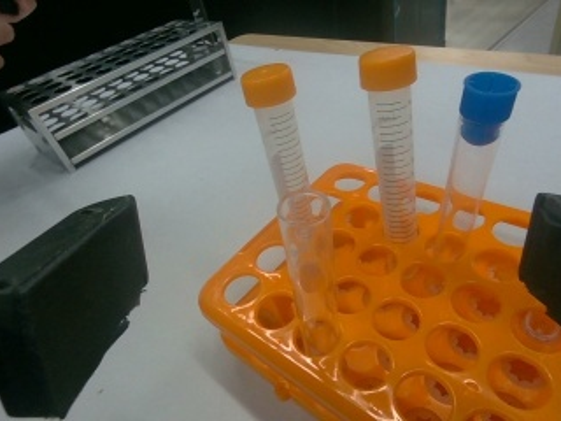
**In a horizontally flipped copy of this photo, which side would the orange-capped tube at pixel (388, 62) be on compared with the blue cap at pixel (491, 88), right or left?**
right

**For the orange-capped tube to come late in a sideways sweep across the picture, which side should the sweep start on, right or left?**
left

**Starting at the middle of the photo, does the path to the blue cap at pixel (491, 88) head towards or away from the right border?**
towards

